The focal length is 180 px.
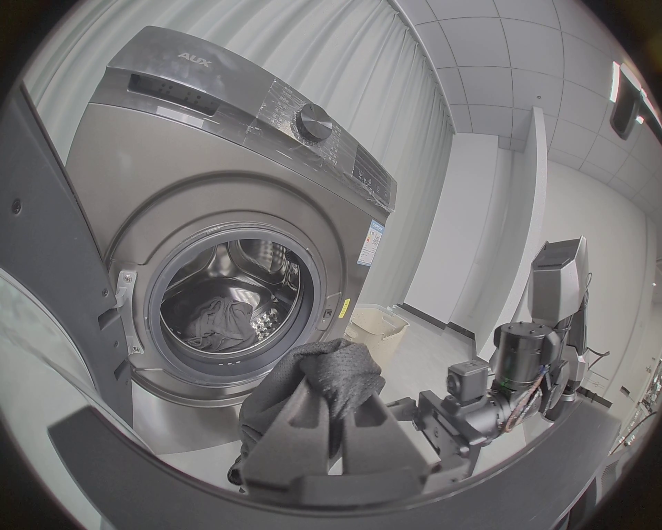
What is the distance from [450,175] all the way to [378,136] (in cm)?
183.7

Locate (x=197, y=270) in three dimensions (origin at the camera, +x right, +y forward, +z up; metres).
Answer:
(-0.390, 0.448, -0.019)

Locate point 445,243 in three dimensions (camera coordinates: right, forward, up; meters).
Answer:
(1.563, 2.175, 0.276)

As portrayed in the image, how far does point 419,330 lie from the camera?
1847mm

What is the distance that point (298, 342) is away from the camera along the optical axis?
397 mm

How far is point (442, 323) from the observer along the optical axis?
6.910ft

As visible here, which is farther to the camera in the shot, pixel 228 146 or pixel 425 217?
pixel 425 217

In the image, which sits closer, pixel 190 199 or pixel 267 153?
pixel 190 199

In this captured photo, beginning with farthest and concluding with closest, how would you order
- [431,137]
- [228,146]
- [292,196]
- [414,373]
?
1. [431,137]
2. [414,373]
3. [292,196]
4. [228,146]

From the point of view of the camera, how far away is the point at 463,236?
2052 millimetres

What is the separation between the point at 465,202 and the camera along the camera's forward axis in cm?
205.3

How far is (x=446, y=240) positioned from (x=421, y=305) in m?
0.962

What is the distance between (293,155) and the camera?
0.779ft

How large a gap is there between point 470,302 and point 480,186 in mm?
1641

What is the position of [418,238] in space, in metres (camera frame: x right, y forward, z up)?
(1.079, 2.061, 0.310)

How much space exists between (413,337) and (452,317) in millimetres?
1124

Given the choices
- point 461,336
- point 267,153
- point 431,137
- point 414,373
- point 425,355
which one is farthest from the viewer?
point 461,336

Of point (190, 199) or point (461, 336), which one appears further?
point (461, 336)

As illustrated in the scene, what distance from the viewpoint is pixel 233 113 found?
0.161 meters

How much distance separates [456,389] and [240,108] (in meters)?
0.387

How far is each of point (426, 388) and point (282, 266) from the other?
110.9 centimetres

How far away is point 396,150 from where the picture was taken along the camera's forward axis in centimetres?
125.5

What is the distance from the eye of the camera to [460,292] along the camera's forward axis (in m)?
2.030
